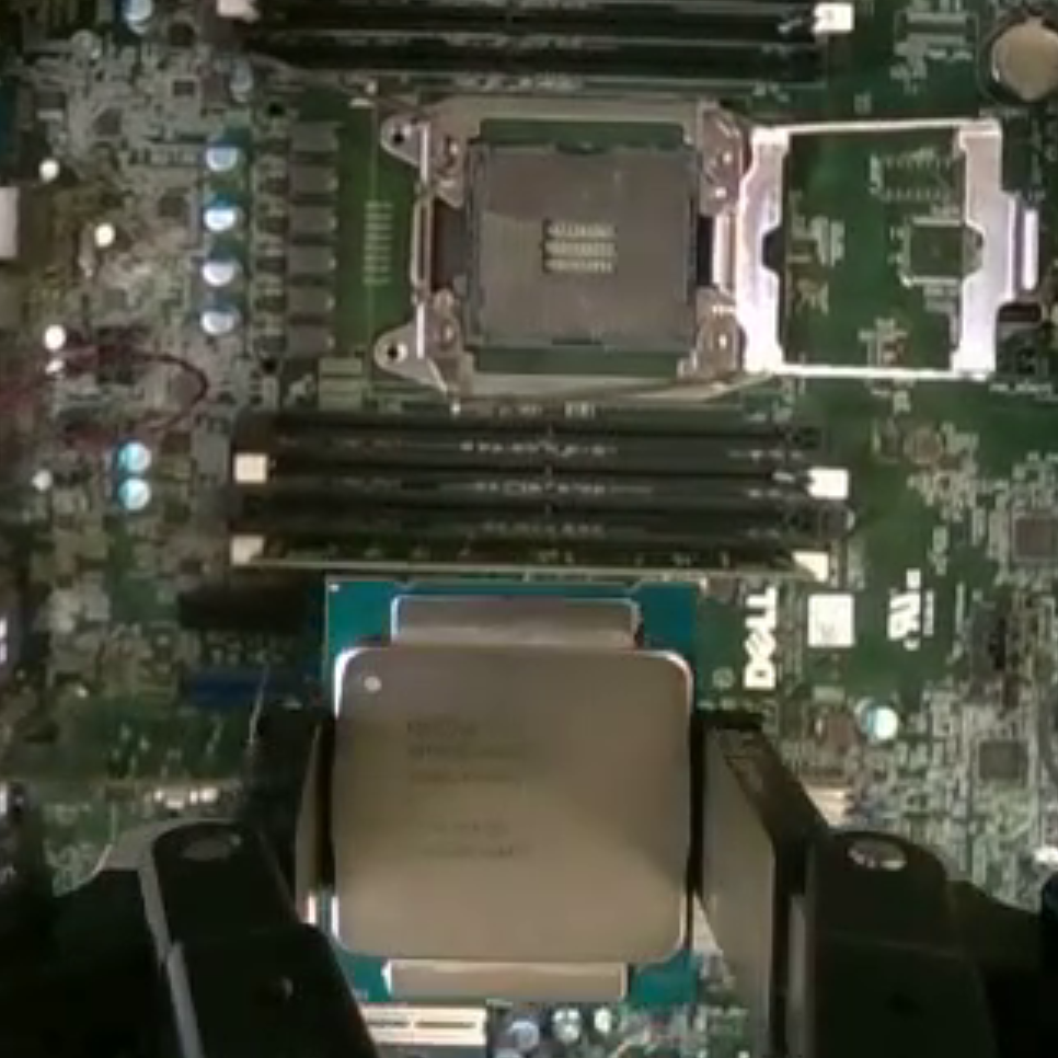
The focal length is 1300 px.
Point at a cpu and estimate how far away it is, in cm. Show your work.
Position in the image: (514, 800)
Endpoints: (502, 589), (502, 997)
Apparent size = 997 − 589 = 408 px
True size ≈ 4.9 cm
Distance from the camera = focal length × true size ÷ apparent size = 1300 × 4.9 ÷ 408 = 15.6 cm
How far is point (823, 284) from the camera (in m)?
0.338
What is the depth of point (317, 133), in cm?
33.1
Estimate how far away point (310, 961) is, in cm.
9.1
